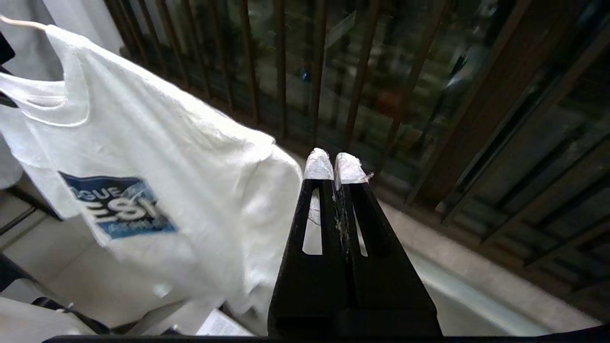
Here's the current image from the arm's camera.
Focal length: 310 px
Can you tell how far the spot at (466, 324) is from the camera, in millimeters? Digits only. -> 1060
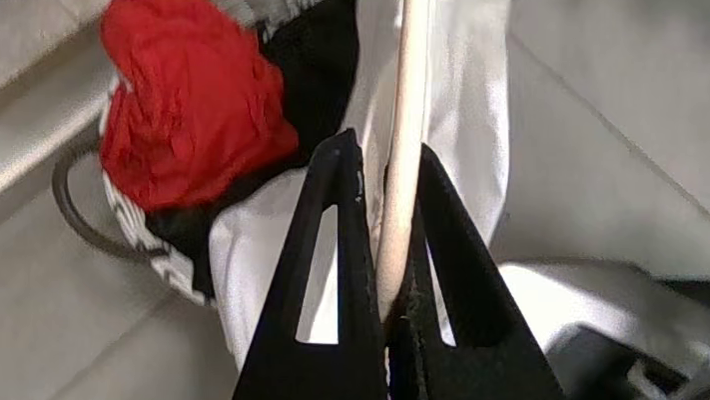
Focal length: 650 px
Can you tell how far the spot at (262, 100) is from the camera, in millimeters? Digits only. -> 596
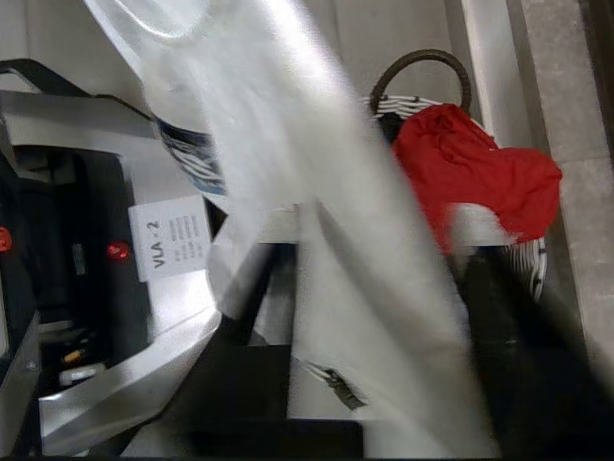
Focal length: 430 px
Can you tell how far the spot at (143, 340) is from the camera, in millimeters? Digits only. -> 580
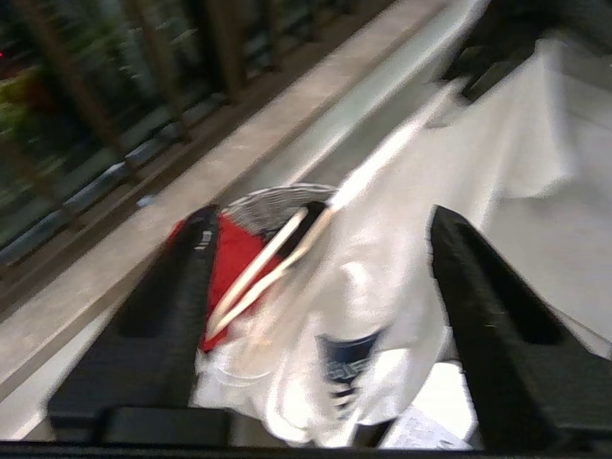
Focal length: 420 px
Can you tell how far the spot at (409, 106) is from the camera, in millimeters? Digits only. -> 1287
